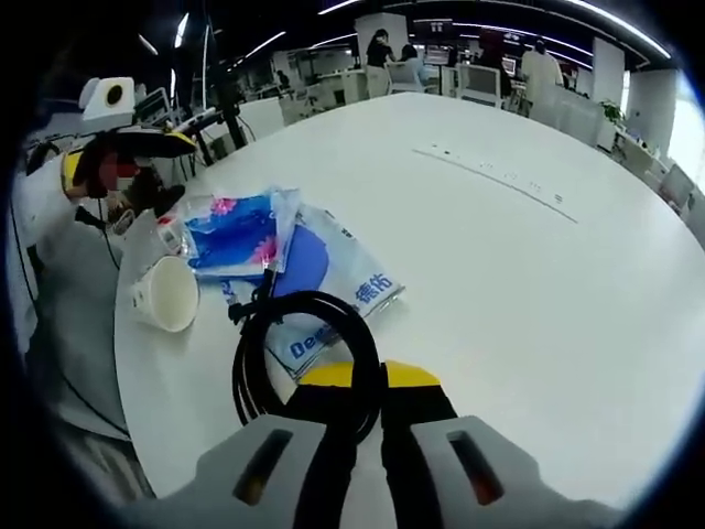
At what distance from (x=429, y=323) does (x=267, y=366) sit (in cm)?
12.6

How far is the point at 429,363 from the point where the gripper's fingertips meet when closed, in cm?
4.0

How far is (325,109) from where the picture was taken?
3.931 metres

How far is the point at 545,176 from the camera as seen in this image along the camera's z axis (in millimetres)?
286

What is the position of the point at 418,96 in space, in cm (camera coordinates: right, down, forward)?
(22.0, -66.1, 77.2)

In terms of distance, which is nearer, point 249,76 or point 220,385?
point 220,385

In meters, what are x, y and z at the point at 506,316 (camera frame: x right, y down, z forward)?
(0.111, 0.046, 0.155)

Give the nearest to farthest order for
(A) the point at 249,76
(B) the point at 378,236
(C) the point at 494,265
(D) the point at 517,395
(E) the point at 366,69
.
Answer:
(D) the point at 517,395
(C) the point at 494,265
(B) the point at 378,236
(E) the point at 366,69
(A) the point at 249,76

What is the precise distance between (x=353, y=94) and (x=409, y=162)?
4.206m

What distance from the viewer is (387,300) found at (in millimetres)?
162

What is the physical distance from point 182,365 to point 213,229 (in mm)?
142

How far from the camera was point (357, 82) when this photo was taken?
126.84 inches

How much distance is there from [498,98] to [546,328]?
2.484 m

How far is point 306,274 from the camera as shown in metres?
0.192

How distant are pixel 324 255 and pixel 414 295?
0.086m

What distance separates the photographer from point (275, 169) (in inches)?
15.20

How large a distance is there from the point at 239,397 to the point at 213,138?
206.7cm

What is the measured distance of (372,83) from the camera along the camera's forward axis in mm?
2805

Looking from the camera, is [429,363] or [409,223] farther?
[409,223]

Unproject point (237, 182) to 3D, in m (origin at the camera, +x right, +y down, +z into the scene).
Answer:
(-0.241, -0.143, 0.380)

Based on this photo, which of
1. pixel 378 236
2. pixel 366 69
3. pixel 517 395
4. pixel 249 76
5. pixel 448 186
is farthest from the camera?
pixel 249 76

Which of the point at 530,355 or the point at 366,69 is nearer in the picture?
the point at 530,355

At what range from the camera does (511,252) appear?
19.5 cm

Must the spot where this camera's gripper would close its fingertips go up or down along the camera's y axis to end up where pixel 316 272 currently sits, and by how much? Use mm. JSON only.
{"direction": "up", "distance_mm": 43}

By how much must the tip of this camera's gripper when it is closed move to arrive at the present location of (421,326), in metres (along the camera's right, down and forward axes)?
(0.030, -0.005, 0.034)

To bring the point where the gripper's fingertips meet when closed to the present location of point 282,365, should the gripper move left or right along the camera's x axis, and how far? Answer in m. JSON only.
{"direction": "left", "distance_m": 0.072}

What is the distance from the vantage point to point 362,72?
3090 mm
